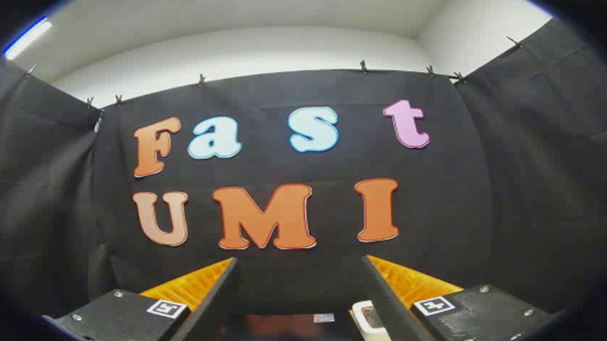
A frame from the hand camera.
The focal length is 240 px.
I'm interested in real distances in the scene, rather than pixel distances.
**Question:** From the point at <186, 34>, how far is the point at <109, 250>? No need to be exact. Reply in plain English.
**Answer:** roughly 2311 mm

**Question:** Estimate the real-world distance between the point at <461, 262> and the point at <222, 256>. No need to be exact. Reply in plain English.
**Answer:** 1086 mm or so.

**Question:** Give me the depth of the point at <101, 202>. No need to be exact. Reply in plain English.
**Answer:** Estimated at 916 mm.

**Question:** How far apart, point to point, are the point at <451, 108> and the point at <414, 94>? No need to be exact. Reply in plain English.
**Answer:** My estimate is 229 mm.

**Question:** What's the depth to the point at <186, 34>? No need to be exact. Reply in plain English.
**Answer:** Roughly 1799 mm.

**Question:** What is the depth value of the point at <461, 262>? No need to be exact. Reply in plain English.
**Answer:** It's roughly 839 mm from the lens.

